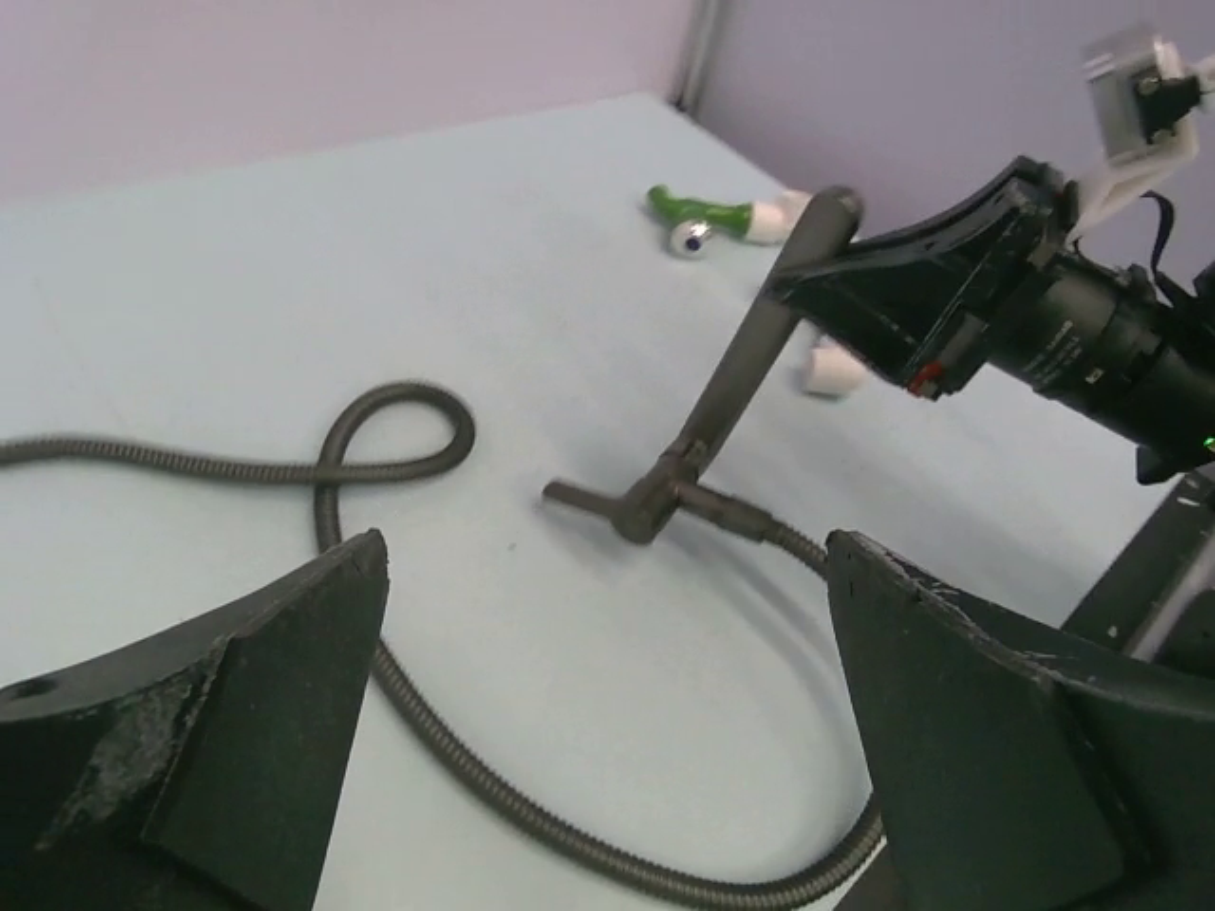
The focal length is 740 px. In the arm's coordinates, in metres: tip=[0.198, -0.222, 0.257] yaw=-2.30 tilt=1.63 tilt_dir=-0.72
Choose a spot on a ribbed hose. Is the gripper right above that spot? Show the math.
Ribbed hose: pixel (411, 706)
Going straight down, the gripper lands at: (505, 871)
Offset right in the picture: about -0.053 m
Offset up in the picture: about 0.067 m
Picture right, in the arm's axes = (cos(yaw), sin(yaw)) = (cos(-2.30), sin(-2.30)) = (-0.666, -0.746)
Picture up, in the arm's axes = (-sin(yaw), cos(yaw)) = (0.746, -0.666)
Move = offset right * picture right + offset up * picture up = -0.053 * (-0.666, -0.746) + 0.067 * (0.746, -0.666) = (0.085, -0.005) m
Target = tip + move = (0.198, -0.222) + (0.085, -0.005) = (0.283, -0.227) m
Distance to move = sqrt(0.085^2 + (-0.005)^2) = 0.085 m
Lined up (within 0.02 m)? 0.085 >= 0.02, so no
